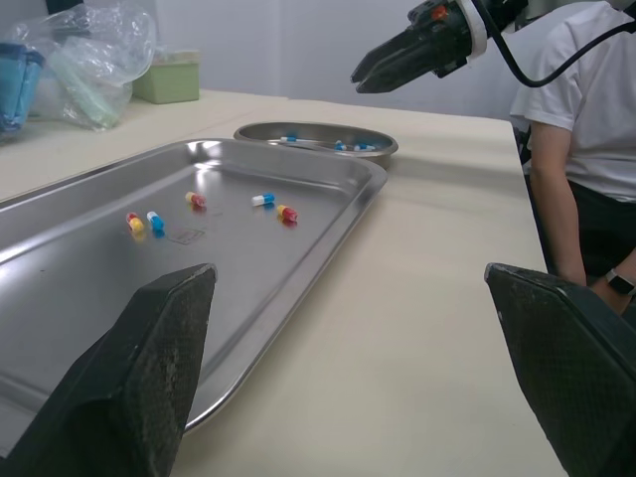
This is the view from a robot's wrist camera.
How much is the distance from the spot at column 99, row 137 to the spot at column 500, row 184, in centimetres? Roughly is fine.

It's about 46 centimetres.

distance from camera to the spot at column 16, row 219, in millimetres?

The spot at column 16, row 219 sits about 239 millimetres away.

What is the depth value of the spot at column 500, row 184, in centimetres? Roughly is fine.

38 centimetres, roughly.

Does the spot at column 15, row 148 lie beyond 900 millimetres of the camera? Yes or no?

No.

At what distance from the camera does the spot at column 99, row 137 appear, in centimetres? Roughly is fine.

Depth: 46 centimetres.

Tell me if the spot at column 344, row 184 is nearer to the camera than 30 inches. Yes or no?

Yes.

